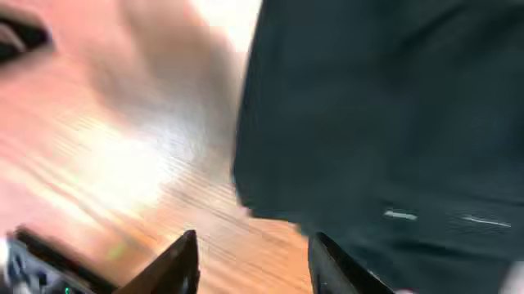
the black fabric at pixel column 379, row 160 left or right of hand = right
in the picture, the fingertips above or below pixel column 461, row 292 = above
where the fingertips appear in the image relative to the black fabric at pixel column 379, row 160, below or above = below
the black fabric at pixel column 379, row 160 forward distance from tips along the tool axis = 10.1 cm
